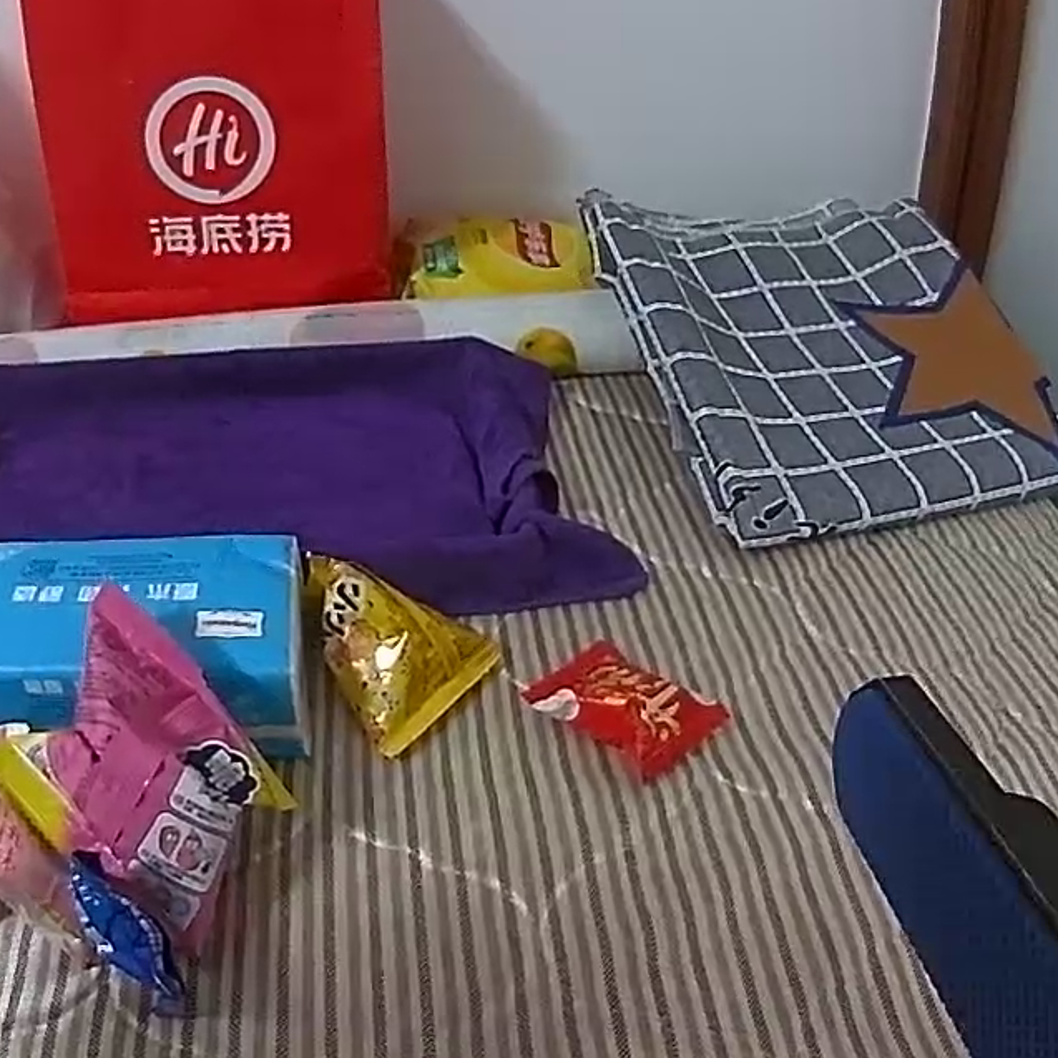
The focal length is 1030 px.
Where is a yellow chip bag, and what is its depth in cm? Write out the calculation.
Pixel: (402, 661)
Edge pixels: (310, 558), (450, 709)
Apparent span = √((450 − 310)² + (709 − 558)²) = 206 px
Actual span ≈ 8.6 cm
Distance from the camera = focal length × actual span / apparent span = 1030 × 8.6 / 206 = 43.0 cm
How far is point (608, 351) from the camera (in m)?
0.65
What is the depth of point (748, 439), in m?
0.53
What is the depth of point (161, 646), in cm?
34.9
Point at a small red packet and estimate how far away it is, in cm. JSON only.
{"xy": [643, 713], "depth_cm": 37.5}
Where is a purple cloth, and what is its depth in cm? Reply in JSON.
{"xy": [402, 459], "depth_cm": 57.1}
